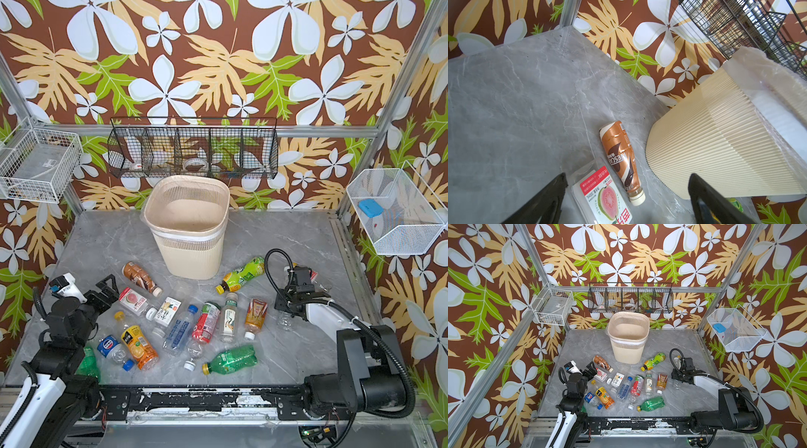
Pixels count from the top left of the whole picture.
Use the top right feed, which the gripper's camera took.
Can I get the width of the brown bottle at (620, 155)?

4.9 cm

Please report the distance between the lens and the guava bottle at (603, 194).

19.9 cm

